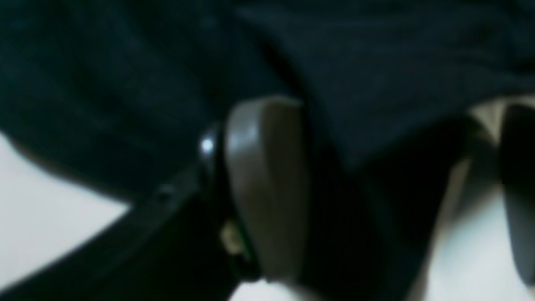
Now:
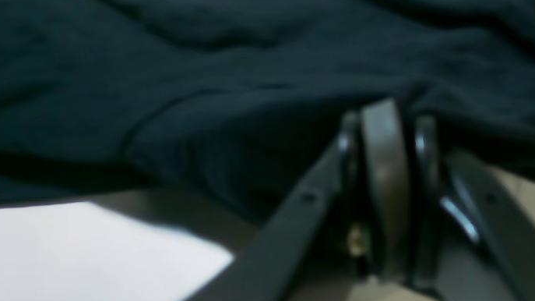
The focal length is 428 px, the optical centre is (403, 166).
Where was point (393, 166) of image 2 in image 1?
moved
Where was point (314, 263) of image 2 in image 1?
on the gripper
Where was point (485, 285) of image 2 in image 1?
on the gripper
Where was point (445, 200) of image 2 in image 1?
on the gripper
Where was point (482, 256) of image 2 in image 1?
on the gripper
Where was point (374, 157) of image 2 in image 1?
on the gripper
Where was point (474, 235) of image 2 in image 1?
on the gripper
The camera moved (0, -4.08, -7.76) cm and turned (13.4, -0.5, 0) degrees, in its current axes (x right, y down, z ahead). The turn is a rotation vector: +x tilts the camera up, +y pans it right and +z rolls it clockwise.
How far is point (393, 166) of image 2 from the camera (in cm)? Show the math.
Same point in image 1: it moved, so can't triangulate
Depth by eye ≈ 9.7 cm
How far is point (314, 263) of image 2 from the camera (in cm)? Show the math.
Same point in image 1: it moves with the camera, so can't triangulate
Depth by eye ≈ 7.3 cm
